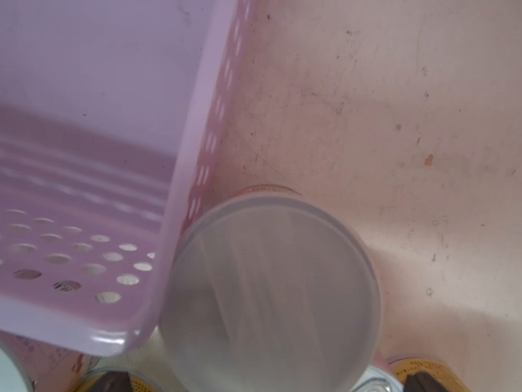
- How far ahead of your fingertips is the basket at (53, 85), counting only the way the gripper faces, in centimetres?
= 11.4
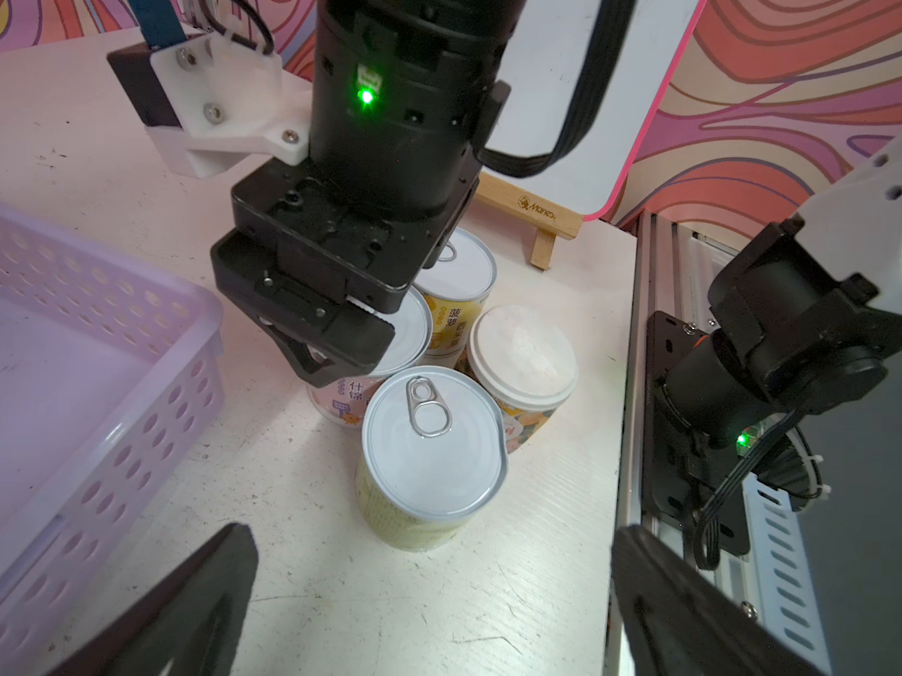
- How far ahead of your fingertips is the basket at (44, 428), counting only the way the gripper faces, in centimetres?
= 9.4
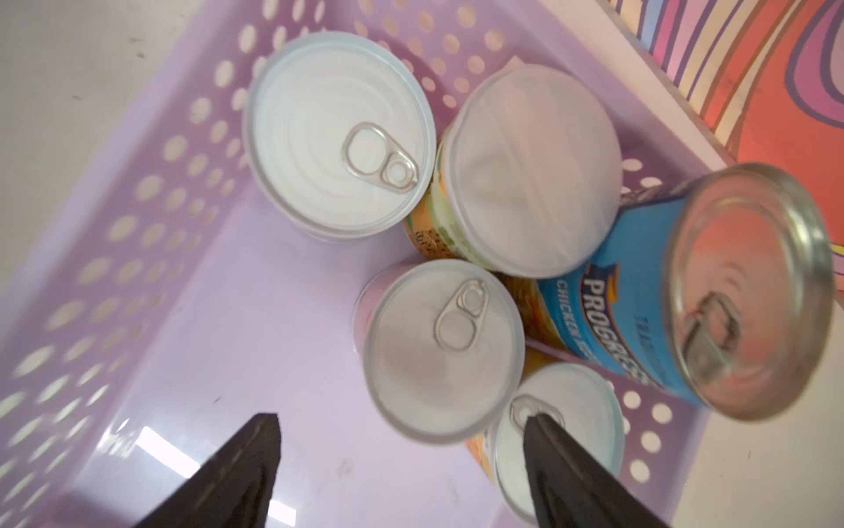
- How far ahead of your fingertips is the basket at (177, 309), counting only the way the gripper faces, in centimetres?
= 6.5
